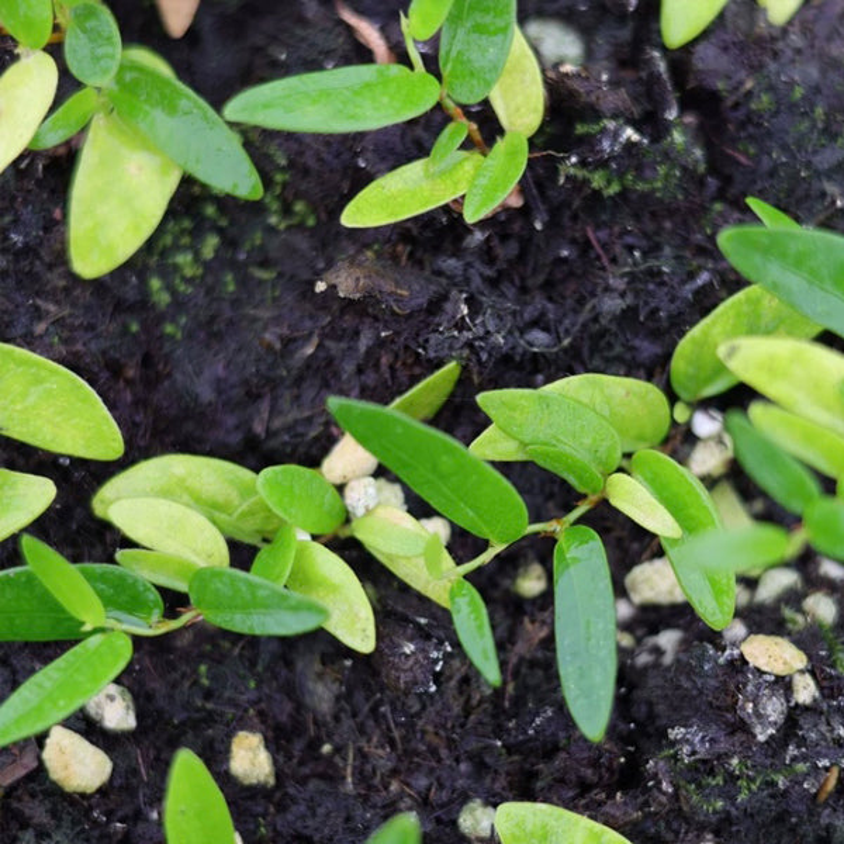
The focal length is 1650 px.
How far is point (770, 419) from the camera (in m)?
0.16
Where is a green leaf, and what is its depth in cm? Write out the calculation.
Location: (338, 99)
Edges: (222, 110), (439, 90)
Size in pixels = √((439 − 222)² + (110 − 90)²) = 218 px
Actual size ≈ 2.2 cm
Depth = focal length × actual size / size in pixels = 1650 × 2.2 / 218 = 16.7 cm
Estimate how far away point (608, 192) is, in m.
0.18
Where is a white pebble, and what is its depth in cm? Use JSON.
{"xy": [75, 761], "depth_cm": 18.2}
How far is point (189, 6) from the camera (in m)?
0.18
